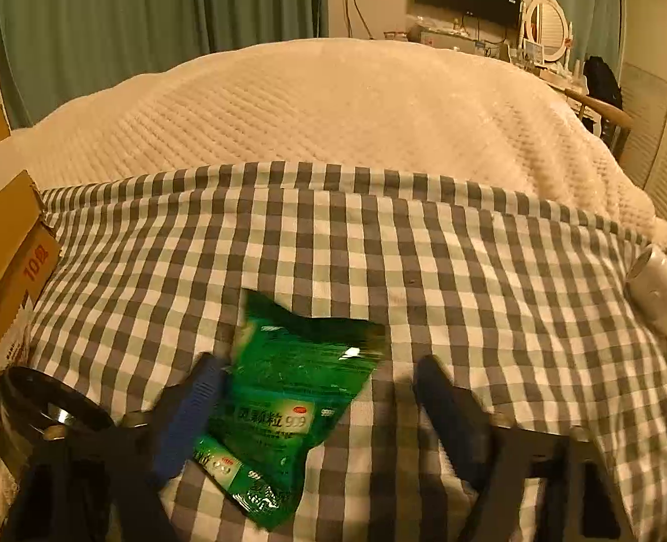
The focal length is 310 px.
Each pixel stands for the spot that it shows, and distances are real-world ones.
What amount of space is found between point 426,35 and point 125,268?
70.31 inches

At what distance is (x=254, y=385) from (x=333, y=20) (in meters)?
2.142

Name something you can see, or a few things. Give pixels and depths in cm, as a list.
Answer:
- green snack packet [287,405]: 10.4 cm
- cream bedspread [329,104]: 23.7 cm
- grey checked cloth [429,255]: 15.7 cm

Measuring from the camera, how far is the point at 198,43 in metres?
1.548

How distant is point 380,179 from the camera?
0.182 metres

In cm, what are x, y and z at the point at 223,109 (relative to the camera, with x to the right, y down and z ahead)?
(-9.8, -14.7, 23.8)

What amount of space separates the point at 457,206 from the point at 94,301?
0.737 feet

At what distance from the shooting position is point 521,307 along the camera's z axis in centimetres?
14.1

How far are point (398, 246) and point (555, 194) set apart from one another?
16.7cm

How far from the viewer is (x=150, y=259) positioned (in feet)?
0.522

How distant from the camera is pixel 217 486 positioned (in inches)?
3.42

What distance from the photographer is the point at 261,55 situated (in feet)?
0.978

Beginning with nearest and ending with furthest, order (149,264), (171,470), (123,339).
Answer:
1. (171,470)
2. (123,339)
3. (149,264)

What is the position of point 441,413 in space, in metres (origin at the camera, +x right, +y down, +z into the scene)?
(0.034, 0.043, 0.084)

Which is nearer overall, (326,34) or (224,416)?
(224,416)

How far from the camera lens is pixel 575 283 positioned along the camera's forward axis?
0.148m

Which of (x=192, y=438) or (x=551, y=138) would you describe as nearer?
(x=192, y=438)

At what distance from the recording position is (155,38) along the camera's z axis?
1.119 m
